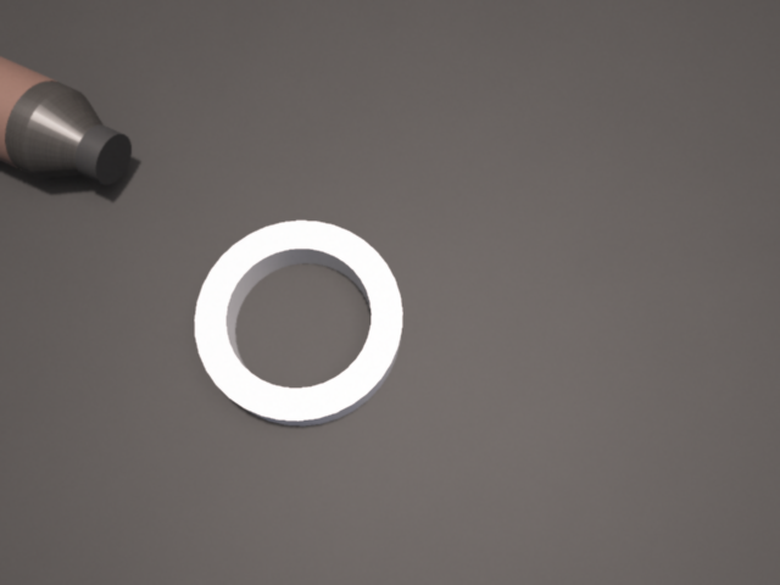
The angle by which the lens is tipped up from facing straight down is 18°.
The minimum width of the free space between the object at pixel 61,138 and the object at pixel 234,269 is 8.2 cm.
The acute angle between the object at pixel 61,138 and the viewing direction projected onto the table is 66°.
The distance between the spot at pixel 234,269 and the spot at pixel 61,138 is 11.6 cm.
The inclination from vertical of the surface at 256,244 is 90°.
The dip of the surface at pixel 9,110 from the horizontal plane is 15°.
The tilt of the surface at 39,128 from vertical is 54°.
